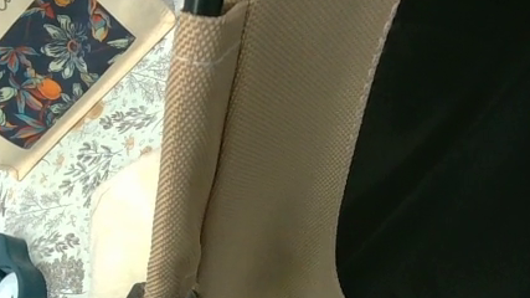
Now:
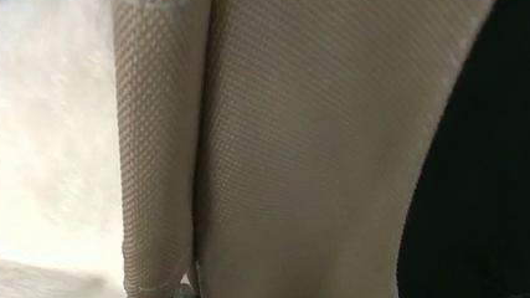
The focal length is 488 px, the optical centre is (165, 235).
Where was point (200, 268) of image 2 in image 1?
moved
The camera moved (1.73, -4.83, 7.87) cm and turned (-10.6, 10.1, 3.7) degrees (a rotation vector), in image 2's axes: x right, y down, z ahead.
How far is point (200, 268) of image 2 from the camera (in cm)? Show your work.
Match in image 1: it moved, so can't triangulate
Estimated depth ≈ 12.8 cm
